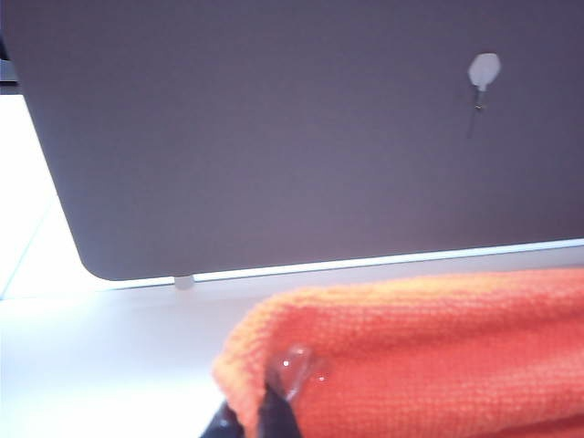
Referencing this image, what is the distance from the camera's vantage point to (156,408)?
1.221ft

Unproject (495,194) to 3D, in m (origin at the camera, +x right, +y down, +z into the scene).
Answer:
(0.230, -0.030, 0.491)

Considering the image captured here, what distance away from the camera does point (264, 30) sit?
13.58 inches

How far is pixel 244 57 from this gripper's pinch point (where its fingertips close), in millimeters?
316

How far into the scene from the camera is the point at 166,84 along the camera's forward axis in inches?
14.01

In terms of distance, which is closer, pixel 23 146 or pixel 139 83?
pixel 139 83

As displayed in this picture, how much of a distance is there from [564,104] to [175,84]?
39.3cm

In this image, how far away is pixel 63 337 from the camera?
0.433 m

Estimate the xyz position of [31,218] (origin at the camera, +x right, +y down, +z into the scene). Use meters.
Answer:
(-0.389, -0.002, 0.603)

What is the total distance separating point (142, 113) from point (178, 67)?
53 millimetres

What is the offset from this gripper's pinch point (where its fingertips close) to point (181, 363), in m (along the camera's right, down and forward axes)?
(-0.108, 0.104, 0.316)

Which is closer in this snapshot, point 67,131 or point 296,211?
point 67,131

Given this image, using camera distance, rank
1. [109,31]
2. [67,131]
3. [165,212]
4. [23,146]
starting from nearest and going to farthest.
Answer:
[109,31], [67,131], [165,212], [23,146]

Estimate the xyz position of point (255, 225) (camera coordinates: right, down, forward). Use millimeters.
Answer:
(-49, 6, 457)

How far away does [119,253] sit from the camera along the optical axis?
1.472ft

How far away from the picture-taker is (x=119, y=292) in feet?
1.603

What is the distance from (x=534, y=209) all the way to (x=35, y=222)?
67.4cm

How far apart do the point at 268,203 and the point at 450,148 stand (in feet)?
0.663

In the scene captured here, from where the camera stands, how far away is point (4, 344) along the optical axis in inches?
16.64

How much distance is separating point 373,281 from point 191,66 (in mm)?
322

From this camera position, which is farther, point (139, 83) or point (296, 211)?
point (296, 211)

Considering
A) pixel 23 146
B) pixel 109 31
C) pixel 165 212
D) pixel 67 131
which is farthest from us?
pixel 23 146

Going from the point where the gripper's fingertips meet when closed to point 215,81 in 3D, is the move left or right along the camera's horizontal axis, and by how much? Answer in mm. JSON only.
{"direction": "left", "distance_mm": 64}

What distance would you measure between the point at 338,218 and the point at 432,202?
112 millimetres

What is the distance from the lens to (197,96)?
366mm

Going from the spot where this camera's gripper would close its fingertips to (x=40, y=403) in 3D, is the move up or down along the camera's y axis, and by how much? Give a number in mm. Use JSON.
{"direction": "down", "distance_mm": 127}

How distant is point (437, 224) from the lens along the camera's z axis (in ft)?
1.644
